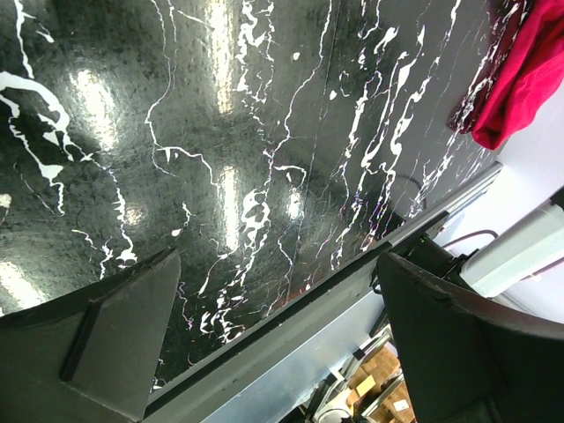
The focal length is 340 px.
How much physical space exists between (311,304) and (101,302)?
396mm

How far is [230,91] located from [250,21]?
3.4 centimetres

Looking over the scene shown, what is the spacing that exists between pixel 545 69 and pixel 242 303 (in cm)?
43.0

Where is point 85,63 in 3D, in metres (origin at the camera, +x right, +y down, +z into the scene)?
(-0.074, -0.057, 0.128)

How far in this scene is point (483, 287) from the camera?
0.472 meters

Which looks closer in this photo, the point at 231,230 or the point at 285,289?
the point at 231,230

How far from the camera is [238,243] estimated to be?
0.875 ft

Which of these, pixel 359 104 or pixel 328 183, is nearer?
pixel 359 104

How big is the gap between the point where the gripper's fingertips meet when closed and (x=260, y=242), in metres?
0.138

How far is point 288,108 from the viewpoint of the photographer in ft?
0.696

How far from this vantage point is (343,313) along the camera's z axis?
58.6 cm

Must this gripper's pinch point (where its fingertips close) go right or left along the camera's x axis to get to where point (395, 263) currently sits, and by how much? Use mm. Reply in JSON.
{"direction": "right", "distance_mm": 44}

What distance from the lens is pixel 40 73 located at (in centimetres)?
12.1

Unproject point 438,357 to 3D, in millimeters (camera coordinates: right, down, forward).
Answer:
(42, 39, 92)

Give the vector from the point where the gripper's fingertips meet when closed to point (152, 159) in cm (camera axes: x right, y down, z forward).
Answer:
(-6.4, -4.7, 2.3)

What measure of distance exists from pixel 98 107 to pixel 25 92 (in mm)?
25

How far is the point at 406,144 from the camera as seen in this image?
35.4 cm

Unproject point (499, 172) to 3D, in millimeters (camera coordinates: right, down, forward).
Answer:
(464, -91, 732)

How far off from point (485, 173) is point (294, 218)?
0.542 metres

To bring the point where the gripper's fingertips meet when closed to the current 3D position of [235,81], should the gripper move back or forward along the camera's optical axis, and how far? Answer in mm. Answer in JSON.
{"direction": "forward", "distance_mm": 26}

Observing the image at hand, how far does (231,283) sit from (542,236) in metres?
0.334

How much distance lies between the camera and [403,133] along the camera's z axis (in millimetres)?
333

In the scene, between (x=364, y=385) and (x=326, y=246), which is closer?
(x=326, y=246)

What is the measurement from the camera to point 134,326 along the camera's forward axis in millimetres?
105

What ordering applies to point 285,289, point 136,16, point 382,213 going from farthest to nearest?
point 382,213 → point 285,289 → point 136,16

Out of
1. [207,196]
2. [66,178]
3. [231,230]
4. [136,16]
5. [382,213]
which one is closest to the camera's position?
[136,16]

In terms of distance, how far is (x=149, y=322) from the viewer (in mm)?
116
